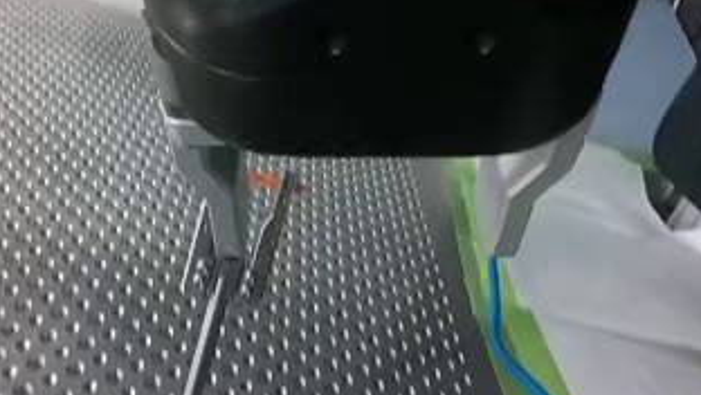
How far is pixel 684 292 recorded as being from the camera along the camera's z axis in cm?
66.3

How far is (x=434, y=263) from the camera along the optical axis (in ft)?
1.789

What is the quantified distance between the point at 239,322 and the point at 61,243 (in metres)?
0.126

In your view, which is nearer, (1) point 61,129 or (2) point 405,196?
(1) point 61,129

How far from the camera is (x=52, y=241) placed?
428 mm

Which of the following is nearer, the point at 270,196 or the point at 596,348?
the point at 596,348

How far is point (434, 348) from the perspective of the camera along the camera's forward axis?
17.89 inches

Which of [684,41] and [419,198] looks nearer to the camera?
[419,198]

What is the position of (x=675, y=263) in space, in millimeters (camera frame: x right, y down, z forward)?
(337, 69, 731)

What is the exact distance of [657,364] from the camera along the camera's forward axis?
52.7cm

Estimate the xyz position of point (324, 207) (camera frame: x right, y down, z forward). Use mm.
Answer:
(-22, 8, 569)

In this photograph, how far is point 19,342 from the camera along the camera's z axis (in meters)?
0.352

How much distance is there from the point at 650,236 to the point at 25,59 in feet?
2.236

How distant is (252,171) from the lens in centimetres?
58.1

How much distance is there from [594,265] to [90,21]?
0.598 meters

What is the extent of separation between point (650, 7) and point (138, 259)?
116.2 cm

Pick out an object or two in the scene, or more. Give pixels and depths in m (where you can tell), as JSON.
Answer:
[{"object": "blue cable", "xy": [513, 364]}, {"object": "thin post", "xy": [196, 366], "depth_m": 0.295}]

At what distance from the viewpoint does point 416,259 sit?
1.785 feet
